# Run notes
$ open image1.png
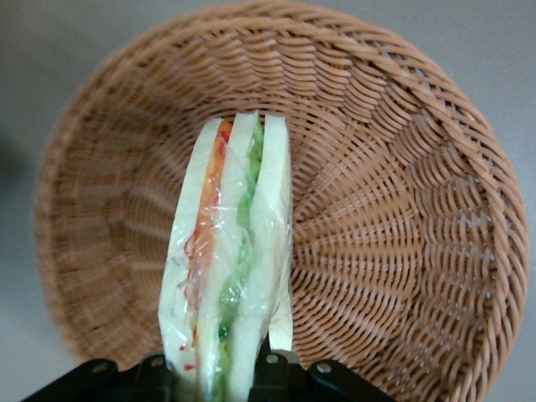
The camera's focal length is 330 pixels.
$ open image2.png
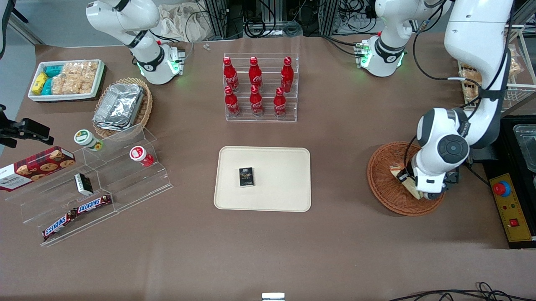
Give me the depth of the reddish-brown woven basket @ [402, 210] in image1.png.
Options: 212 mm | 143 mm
212 mm
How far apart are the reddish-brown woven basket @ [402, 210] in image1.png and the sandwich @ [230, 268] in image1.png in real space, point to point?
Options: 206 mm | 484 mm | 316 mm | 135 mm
135 mm
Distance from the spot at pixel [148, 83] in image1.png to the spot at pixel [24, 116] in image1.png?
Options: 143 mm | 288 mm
143 mm
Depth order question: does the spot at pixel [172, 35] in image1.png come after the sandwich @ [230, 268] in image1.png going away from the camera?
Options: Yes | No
Yes
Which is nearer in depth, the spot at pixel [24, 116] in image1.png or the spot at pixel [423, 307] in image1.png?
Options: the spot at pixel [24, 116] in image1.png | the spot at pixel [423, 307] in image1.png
the spot at pixel [423, 307] in image1.png
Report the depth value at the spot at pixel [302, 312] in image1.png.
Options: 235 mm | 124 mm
235 mm
